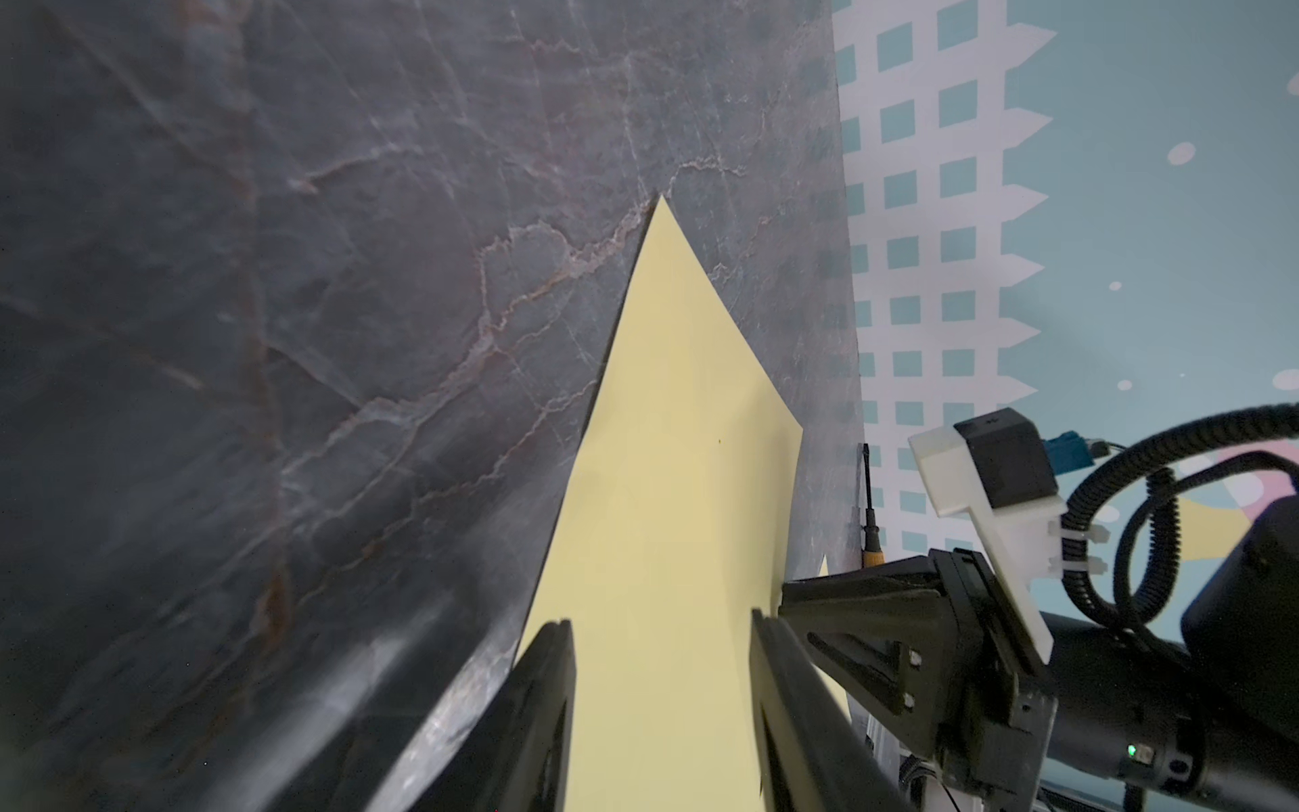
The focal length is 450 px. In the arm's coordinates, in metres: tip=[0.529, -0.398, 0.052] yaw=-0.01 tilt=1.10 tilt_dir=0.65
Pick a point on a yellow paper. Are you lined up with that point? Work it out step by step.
Yellow paper: at (665, 559)
Going straight down, the gripper lands at: (548, 619)
Error right in the image ≈ 0.053 m
Error up in the image ≈ 0.004 m
Image right, in the arm's axes = (cos(yaw), sin(yaw)) = (cos(-0.01), sin(-0.01)) = (1.000, -0.010)
Image up, in the arm's axes = (-sin(yaw), cos(yaw)) = (0.010, 1.000)
Move = error right * image right + error up * image up = 0.053 * (1.000, -0.010) + 0.004 * (0.010, 1.000) = (0.053, 0.003) m
Goal = tip + move = (0.529, -0.398) + (0.053, 0.003) = (0.582, -0.395) m
Length of the move = sqrt(0.053^2 + 0.003^2) = 0.053 m
Lined up (within 0.02 m)? 0.053 >= 0.02, so no
